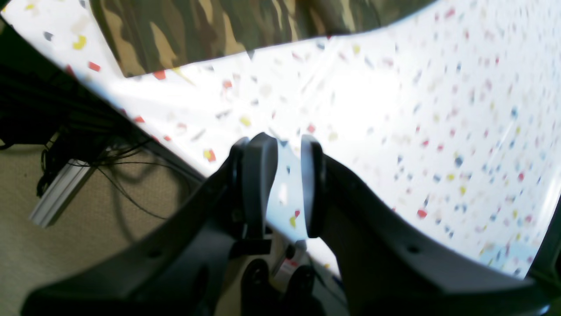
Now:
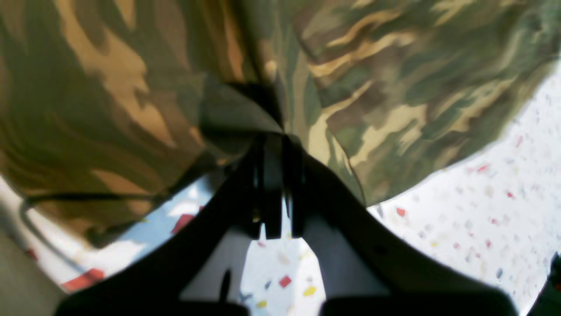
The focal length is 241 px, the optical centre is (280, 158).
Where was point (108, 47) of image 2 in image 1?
out of view
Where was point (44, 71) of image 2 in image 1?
out of view
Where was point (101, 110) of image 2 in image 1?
[168, 12]
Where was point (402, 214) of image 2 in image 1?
[389, 66]
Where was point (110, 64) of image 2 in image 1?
out of view
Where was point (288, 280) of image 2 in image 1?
[312, 126]
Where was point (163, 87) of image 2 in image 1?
out of view
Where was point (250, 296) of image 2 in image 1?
[288, 139]
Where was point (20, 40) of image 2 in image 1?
out of view
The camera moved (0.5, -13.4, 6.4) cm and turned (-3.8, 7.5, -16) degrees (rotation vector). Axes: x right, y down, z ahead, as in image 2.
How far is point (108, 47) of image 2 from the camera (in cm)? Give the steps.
Match in image 1: out of view, so can't triangulate
Estimated depth ≈ 10.6 cm
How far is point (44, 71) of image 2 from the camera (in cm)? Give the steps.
Match in image 1: out of view, so can't triangulate
Estimated depth ≈ 10.0 cm
